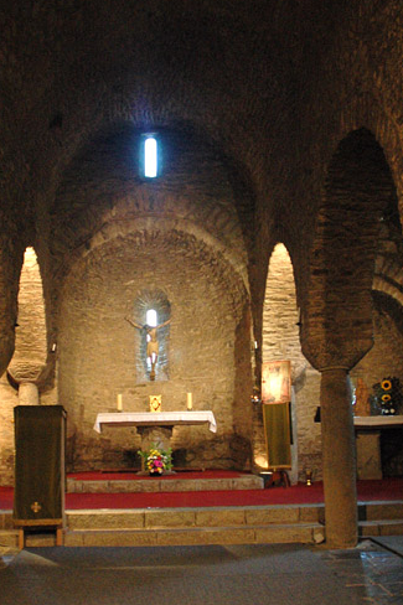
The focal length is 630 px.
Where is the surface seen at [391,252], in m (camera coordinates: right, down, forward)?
(3.86, -1.01, 13.18)

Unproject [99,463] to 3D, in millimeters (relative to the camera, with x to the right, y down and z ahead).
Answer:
(-2417, 3819, 14795)

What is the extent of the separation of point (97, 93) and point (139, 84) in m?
0.86

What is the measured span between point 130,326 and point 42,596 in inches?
409

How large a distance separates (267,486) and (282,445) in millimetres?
1025

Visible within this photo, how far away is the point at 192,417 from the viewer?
12382 millimetres

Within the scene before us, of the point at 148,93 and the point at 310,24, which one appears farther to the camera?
the point at 148,93

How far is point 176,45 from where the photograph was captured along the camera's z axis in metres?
10.3

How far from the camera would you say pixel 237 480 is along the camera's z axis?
1178cm

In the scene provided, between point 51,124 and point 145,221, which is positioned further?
point 145,221

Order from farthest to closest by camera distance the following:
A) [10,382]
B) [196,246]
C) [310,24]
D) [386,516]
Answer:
[196,246] > [10,382] > [386,516] > [310,24]

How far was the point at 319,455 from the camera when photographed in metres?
13.3

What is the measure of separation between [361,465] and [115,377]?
617 cm

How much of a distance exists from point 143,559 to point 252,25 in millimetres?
7056

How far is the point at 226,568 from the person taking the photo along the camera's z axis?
6.71 meters

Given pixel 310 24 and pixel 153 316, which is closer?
pixel 310 24

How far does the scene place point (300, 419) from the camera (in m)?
13.4

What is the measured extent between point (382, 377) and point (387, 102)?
975 centimetres

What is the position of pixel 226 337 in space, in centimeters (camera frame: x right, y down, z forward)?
(59, 85, 1513)

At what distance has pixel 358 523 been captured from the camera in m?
8.37

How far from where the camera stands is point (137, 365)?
15704mm

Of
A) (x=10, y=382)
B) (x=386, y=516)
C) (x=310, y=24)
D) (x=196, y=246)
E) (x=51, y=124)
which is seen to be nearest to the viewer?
(x=310, y=24)

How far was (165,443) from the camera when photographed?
12485 mm
